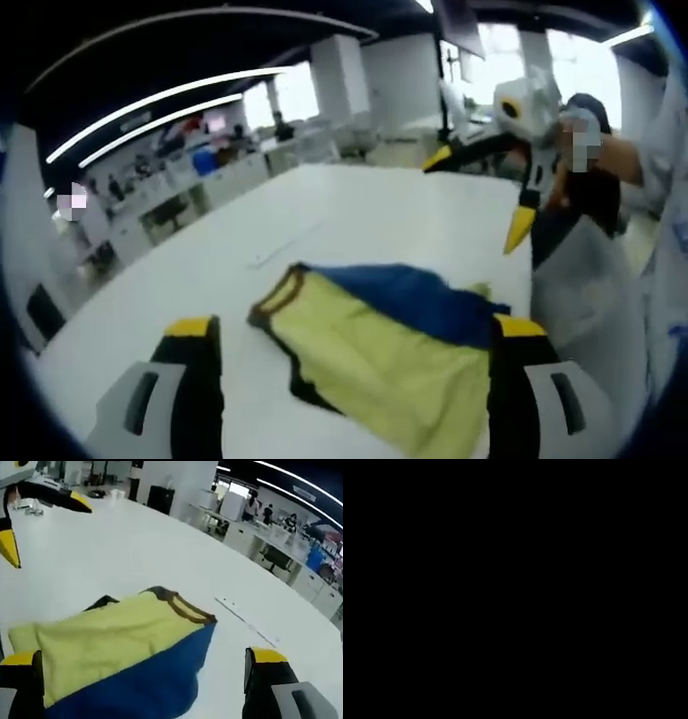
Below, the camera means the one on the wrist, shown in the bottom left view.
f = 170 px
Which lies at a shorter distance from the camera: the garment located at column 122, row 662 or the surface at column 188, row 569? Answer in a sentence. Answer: The nearer to the camera, of the garment located at column 122, row 662 and the surface at column 188, row 569, is the garment located at column 122, row 662.
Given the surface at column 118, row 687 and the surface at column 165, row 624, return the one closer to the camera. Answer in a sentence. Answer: Between the surface at column 165, row 624 and the surface at column 118, row 687, the nearer to the camera turns out to be the surface at column 118, row 687.
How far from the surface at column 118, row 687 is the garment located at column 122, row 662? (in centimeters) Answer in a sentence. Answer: The garment located at column 122, row 662 and the surface at column 118, row 687 sit about 6 cm from each other.
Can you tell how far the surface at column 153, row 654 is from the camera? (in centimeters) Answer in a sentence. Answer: The camera is separated from the surface at column 153, row 654 by 33 cm.
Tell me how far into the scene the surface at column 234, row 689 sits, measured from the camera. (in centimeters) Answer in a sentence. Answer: The distance between the lens and the surface at column 234, row 689 is 31 cm.
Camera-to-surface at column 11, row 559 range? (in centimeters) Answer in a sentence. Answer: From where the picture was taken, the surface at column 11, row 559 is about 12 cm away.
